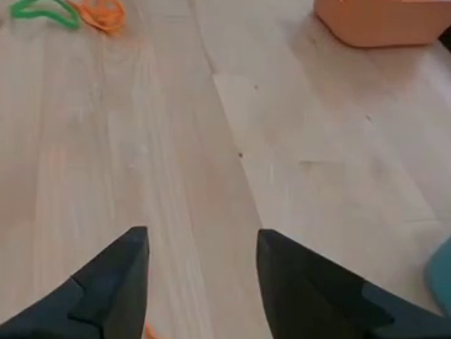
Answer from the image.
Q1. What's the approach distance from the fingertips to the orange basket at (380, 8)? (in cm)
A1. roughly 31.3 centimetres

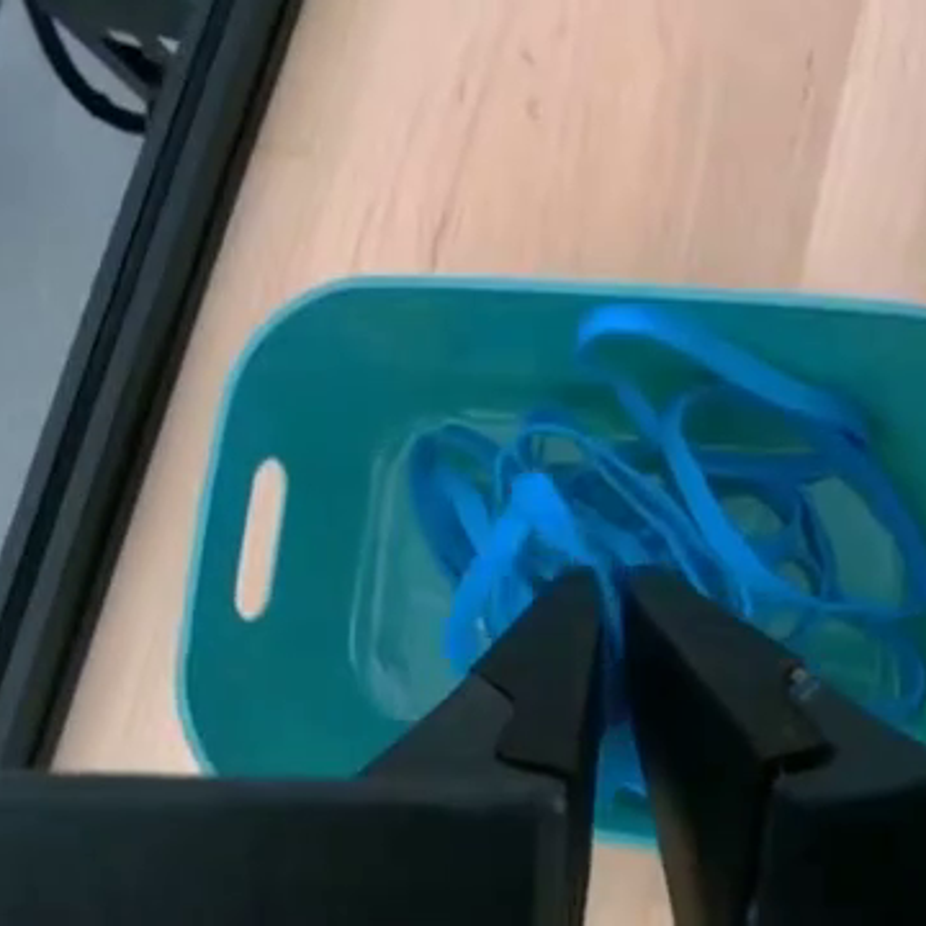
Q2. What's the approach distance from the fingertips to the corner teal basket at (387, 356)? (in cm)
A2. roughly 8.3 centimetres

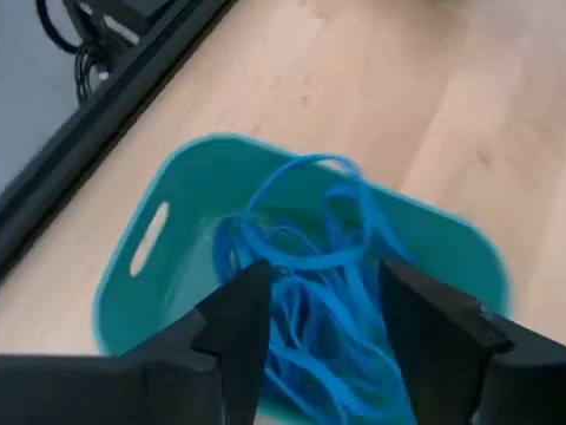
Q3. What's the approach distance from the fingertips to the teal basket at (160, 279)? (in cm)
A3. roughly 6.2 centimetres

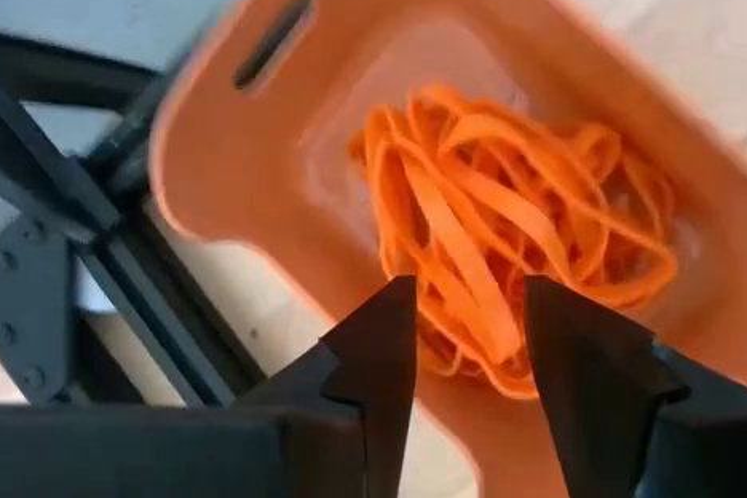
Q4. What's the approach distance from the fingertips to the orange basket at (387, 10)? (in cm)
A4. roughly 7.3 centimetres

